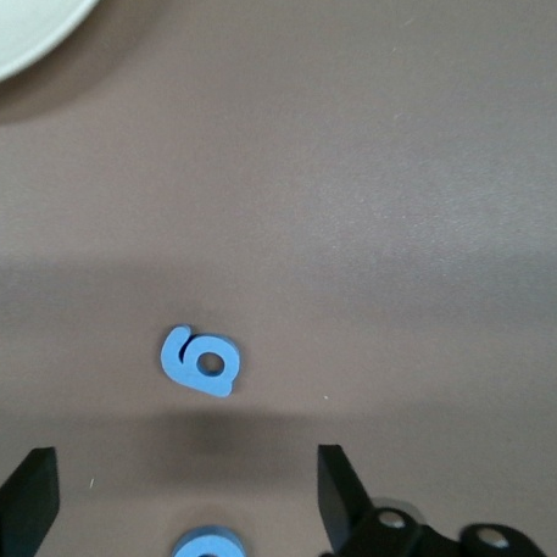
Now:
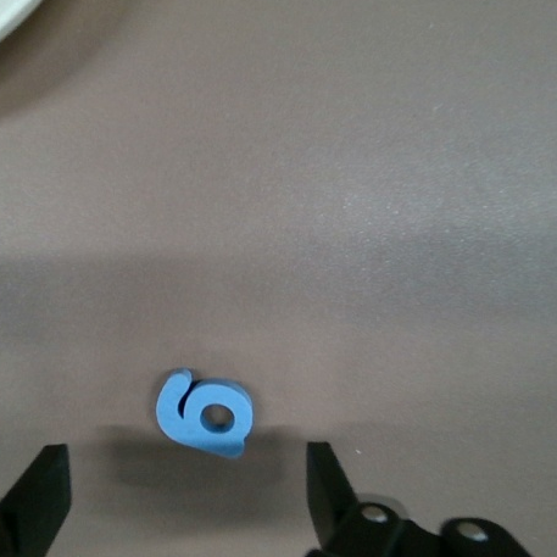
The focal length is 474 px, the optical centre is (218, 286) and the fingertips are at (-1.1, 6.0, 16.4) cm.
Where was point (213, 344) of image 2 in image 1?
[210, 304]
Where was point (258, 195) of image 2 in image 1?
[249, 183]
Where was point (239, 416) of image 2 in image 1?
[228, 363]
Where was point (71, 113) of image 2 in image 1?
[98, 113]
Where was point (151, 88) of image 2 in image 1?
[164, 94]
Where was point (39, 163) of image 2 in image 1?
[71, 153]
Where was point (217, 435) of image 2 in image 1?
[210, 378]
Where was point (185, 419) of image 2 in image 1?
[184, 363]
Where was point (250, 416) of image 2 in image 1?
[237, 363]
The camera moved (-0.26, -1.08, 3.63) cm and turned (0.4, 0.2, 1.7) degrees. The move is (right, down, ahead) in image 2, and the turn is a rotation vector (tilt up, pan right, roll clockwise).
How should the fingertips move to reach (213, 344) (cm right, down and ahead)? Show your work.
In image 1: (210, 304)
Lens distortion: small
With the camera's turn undone = (210, 304) rotated by (-0.4, -0.2, -1.7) degrees = (209, 308)
Disparity in y = 308 - 344 = -36 px
Pixels from centre = 308 - 286 = 22 px
Depth = (focal length × move down - pixels from centre × move ahead) / disparity = (474 × (-1.08) - 22 × 3.63) / (-36) = (-511.92 - 79.86) / (-36) = -591.78 / (-36) = 16.4 cm
Right of the camera = (x - centre x) × depth / focal length = (213 - 218) × 16.4 / 474 = -0.2 cm
Down from the camera = (y - centre y) × depth / focal length = (344 - 286) × 16.4 / 474 = 2.0 cm
Offset = (right, down, depth) - fingertips = (-0.2, 2.0, 16.4) - (-1.1, 6.0, 16.4) = (0.9, -4.0, 0.0) cm
Would closing now pinch that exact spot? no
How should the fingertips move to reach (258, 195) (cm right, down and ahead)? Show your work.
In image 1: (249, 183)
Lens distortion: small
With the camera's turn undone = (249, 183) rotated by (-0.4, -0.2, -1.7) degrees = (244, 186)
Disparity in x = 244 - 258 = -14 px
Pixels from centre = 244 - 218 = 26 px
Depth = (focal length × move right - pixels from centre × move ahead) / disparity = (474 × (-0.26) - 26 × 3.63) / (-14) = (-123.24 - 94.38) / (-14) = -217.62 / (-14) = 15.5 cm
Right of the camera = (x - centre x) × depth / focal length = (258 - 218) × 15.5 / 474 = 1.3 cm
Down from the camera = (y - centre y) × depth / focal length = (195 - 286) × 15.5 / 474 = -3.0 cm
Offset = (right, down, depth) - fingertips = (1.3, -3.0, 15.5) - (-1.1, 6.0, 16.4) = (2.4, -9.0, -0.9) cm
Would closing now pinch that exact spot? no
